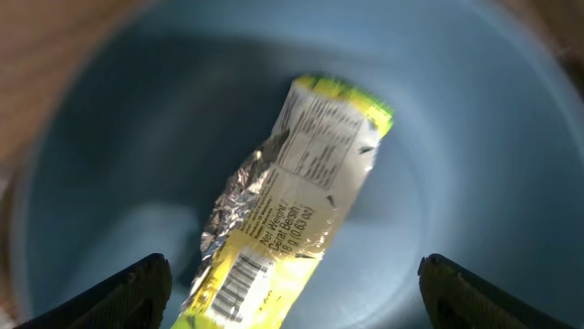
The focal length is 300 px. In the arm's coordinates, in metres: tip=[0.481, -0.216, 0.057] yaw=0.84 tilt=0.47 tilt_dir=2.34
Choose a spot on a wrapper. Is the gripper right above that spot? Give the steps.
Wrapper: at (285, 201)
Going straight down, the gripper lands at: (289, 251)
Offset right in the image ≈ -0.002 m
Offset up in the image ≈ 0.019 m
Image right, in the arm's axes = (cos(yaw), sin(yaw)) = (cos(0.84), sin(0.84)) = (0.667, 0.745)
Image up, in the arm's axes = (-sin(yaw), cos(yaw)) = (-0.745, 0.667)
Move = offset right × image right + offset up × image up = -0.002 × (0.667, 0.745) + 0.019 × (-0.745, 0.667) = (-0.015, 0.011) m
Target = tip + move = (0.481, -0.216) + (-0.015, 0.011) = (0.466, -0.205) m
Distance to move = √((-0.015)² + 0.011²) = 0.019 m
Lined up (within 0.02 m)? 0.019 < 0.02, so yes
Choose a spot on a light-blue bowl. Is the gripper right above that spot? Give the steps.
Light-blue bowl: at (471, 196)
Going straight down, the gripper lands at: (289, 251)
Offset right in the image ≈ 0.083 m
Offset up in the image ≈ 0.020 m
Image right, in the arm's axes = (cos(yaw), sin(yaw)) = (cos(0.84), sin(0.84)) = (0.667, 0.745)
Image up, in the arm's axes = (-sin(yaw), cos(yaw)) = (-0.745, 0.667)
Move = offset right × image right + offset up × image up = 0.083 × (0.667, 0.745) + 0.020 × (-0.745, 0.667) = (0.040, 0.075) m
Target = tip + move = (0.481, -0.216) + (0.040, 0.075) = (0.521, -0.141) m
Distance to move = √(0.040² + 0.075²) = 0.085 m
Lined up (within 0.02 m)? 0.085 ≥ 0.02, so no
